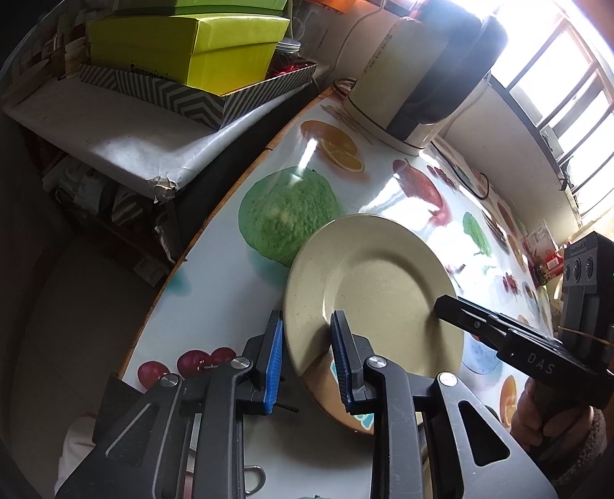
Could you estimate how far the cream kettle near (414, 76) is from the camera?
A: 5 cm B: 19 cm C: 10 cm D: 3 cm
B: 19 cm
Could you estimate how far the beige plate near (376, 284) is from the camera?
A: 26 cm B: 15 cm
B: 15 cm
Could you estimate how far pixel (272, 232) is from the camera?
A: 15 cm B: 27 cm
A: 15 cm
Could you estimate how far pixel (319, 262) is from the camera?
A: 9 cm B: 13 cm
B: 13 cm
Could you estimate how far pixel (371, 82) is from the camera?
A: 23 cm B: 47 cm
A: 23 cm
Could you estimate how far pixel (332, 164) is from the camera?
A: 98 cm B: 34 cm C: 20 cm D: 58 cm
C: 20 cm
